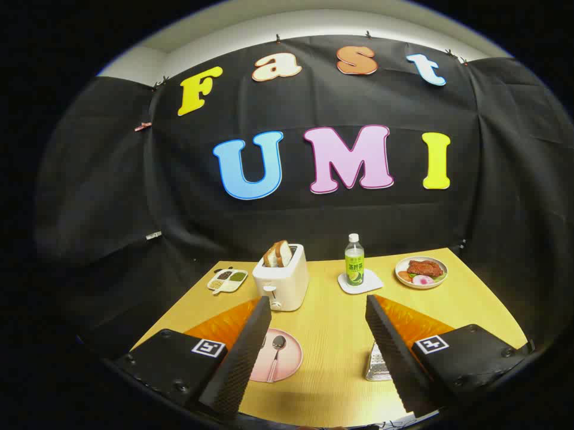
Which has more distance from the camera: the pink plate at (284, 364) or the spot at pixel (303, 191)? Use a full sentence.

Of the spot at pixel (303, 191) and the pink plate at (284, 364), the one with the larger depth is the spot at pixel (303, 191).

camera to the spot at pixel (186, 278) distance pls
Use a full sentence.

From where the picture was taken, the spot at pixel (186, 278) is about 109 centimetres away.

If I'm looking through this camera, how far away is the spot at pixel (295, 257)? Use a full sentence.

Seen from the camera, the spot at pixel (295, 257) lies at a depth of 60 centimetres.

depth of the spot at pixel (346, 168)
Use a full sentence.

The spot at pixel (346, 168) is at a depth of 75 centimetres.

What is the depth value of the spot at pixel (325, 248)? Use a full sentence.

The distance between the lens and the spot at pixel (325, 248) is 87 centimetres.

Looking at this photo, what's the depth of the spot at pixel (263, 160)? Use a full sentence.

The z-distance from the camera to the spot at pixel (263, 160) is 82 centimetres.

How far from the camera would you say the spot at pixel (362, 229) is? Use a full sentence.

As far as I can tell, the spot at pixel (362, 229) is 81 centimetres from the camera.

